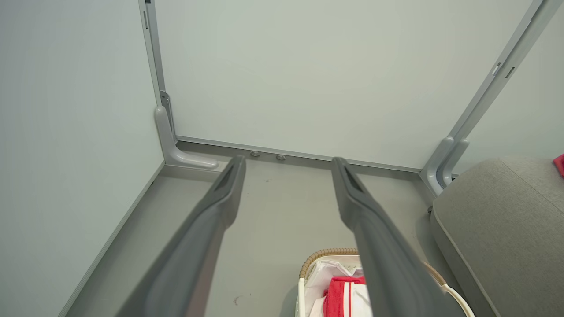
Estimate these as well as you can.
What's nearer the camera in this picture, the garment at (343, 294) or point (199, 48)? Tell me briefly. The garment at (343, 294).
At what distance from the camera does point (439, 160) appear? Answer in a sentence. The camera is 78.9 centimeters from point (439, 160).
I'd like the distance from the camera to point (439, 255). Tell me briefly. About 60.3 centimeters.
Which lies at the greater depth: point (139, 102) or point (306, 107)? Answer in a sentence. Point (306, 107) is farther.
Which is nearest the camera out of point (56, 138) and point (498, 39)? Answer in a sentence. It looks like point (56, 138) is nearer.
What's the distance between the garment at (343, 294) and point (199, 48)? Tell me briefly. ~69.7 centimeters
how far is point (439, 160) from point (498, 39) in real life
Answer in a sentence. It comes to 40.4 centimeters.
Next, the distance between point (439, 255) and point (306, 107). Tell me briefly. approx 59.2 centimeters
